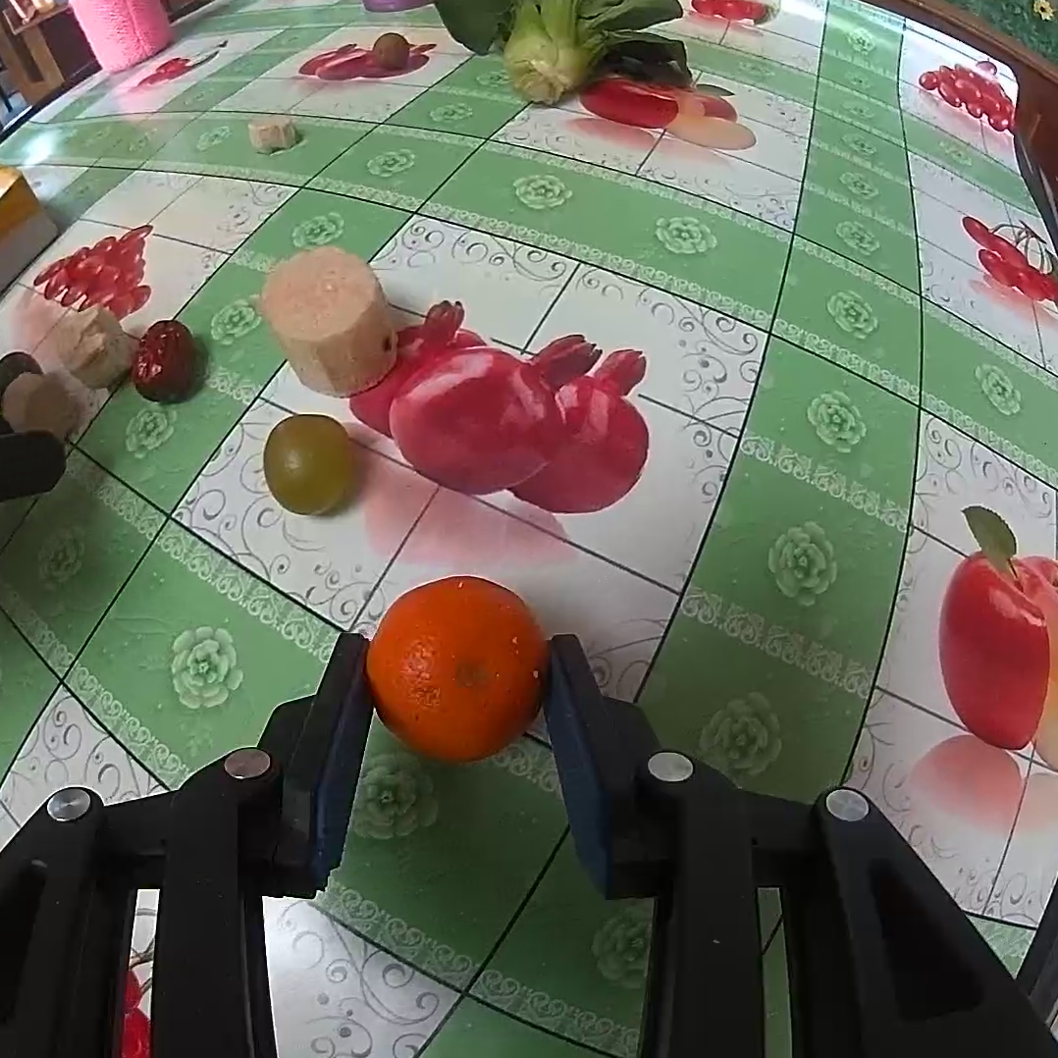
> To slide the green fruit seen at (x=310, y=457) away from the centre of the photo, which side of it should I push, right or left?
right
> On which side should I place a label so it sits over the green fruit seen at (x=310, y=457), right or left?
left
